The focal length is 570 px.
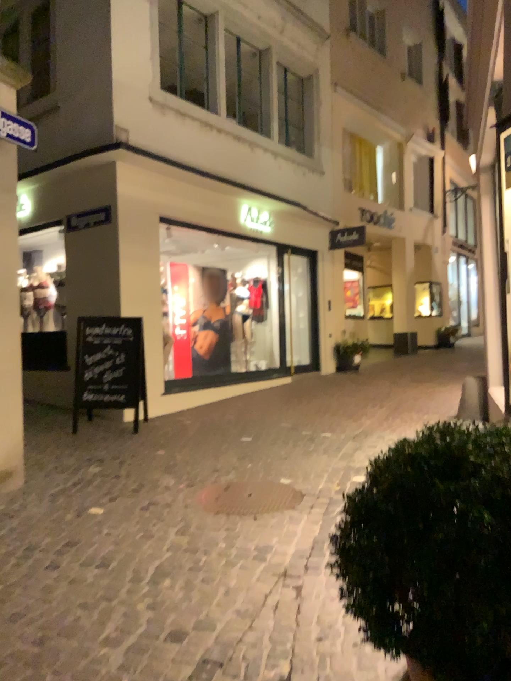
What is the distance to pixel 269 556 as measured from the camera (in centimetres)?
299

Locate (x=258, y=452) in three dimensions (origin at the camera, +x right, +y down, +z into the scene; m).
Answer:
(0.03, 1.04, 4.95)

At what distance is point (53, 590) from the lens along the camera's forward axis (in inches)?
104

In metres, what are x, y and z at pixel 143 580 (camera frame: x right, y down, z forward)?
(-0.53, 1.18, 2.73)

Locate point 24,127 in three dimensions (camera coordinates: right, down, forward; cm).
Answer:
(-164, -146, 406)

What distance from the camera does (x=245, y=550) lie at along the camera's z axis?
3.05 metres

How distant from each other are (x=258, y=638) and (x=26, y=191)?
13.2 feet

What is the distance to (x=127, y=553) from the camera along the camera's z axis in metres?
3.03

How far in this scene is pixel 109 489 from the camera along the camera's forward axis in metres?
4.07

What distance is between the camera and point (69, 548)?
3.10m

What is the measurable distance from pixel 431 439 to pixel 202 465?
352cm

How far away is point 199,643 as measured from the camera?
222 cm

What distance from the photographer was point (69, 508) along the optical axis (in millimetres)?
3715

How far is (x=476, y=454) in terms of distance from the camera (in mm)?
1198
